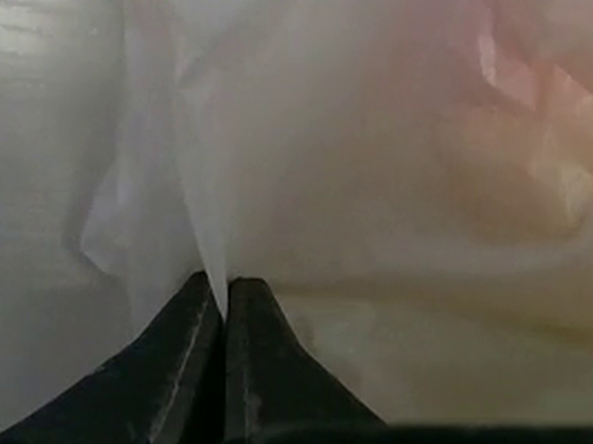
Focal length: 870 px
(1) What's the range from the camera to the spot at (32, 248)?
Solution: 5.8 in
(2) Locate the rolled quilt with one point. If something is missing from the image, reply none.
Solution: none
